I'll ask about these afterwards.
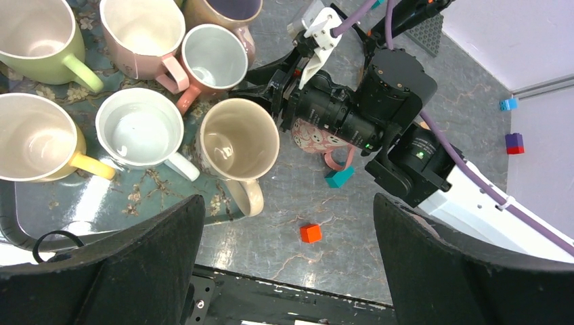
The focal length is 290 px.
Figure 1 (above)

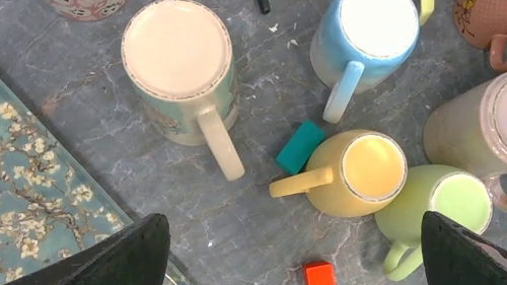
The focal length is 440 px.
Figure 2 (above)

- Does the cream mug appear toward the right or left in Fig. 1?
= left
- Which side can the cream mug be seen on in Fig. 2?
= left
